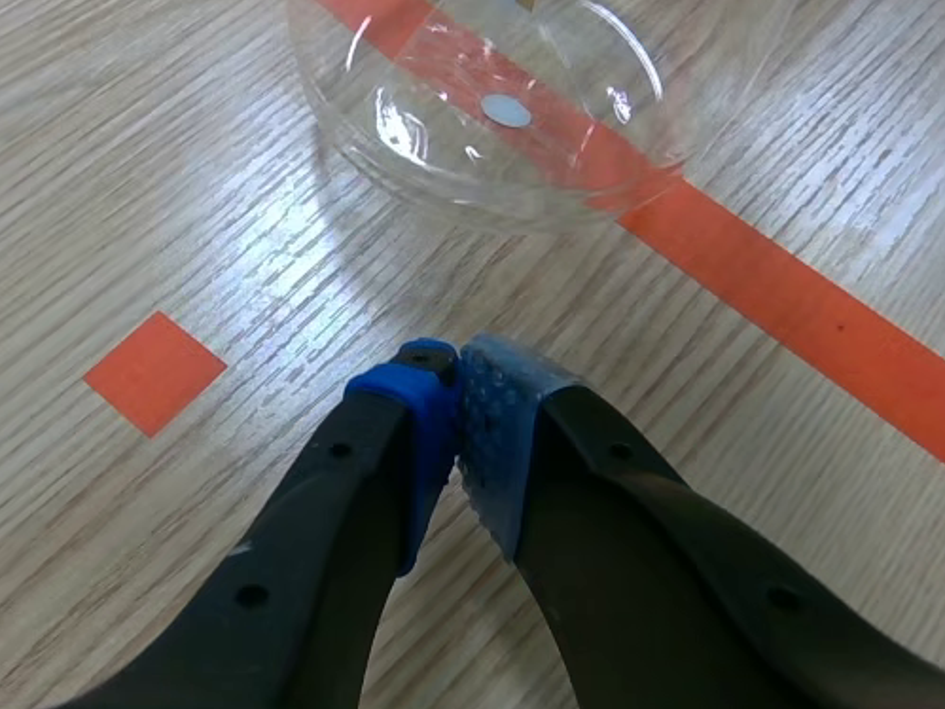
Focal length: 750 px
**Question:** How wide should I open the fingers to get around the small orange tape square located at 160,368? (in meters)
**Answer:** I'd say 0.019 meters.

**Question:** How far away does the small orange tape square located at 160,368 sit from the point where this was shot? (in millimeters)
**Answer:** About 145 millimeters from the camera.

